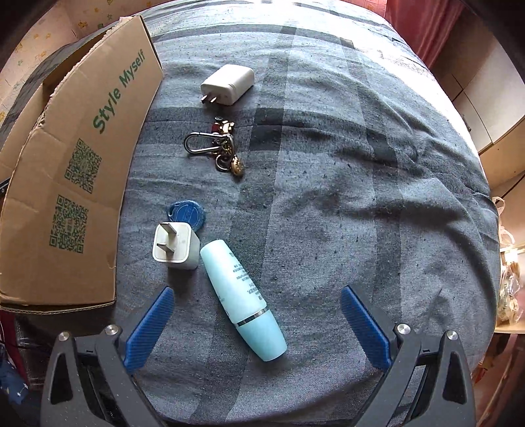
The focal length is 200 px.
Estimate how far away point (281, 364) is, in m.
0.120
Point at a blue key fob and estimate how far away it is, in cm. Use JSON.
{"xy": [187, 213], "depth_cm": 15.1}
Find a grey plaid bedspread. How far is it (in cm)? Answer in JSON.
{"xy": [344, 197], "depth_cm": 15.1}
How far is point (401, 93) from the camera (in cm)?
19.4
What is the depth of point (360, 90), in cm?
18.3
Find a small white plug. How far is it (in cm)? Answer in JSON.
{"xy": [175, 249], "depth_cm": 12.2}
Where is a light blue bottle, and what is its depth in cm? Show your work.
Pixel: (241, 297)
Endpoints: (224, 311), (259, 290)
Size in pixels = √((259 − 224)² + (311 − 290)²) = 41 px
Physical size ≈ 2.5 cm
Depth = focal length × physical size / size in pixels = 200 × 2.5 / 41 = 12.2 cm
